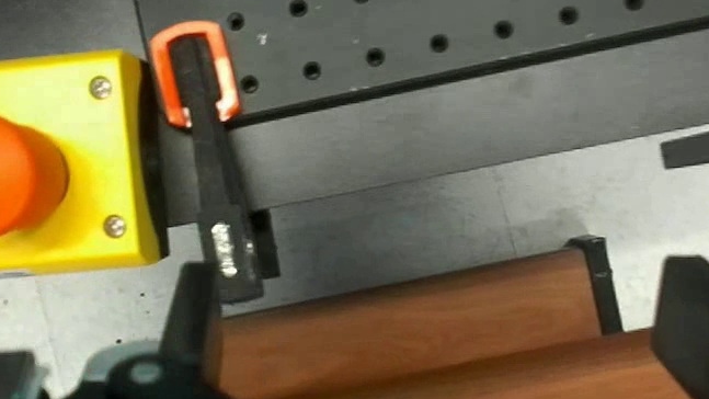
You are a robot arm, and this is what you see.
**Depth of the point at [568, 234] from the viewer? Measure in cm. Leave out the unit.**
100.6

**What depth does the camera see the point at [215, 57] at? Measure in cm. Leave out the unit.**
30.4

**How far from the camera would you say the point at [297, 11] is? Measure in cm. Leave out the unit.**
31.7

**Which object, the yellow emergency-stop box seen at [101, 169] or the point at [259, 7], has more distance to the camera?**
point at [259, 7]

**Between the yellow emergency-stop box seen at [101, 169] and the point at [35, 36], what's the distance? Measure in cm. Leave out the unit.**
8.3

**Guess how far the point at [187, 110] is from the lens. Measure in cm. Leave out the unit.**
29.9

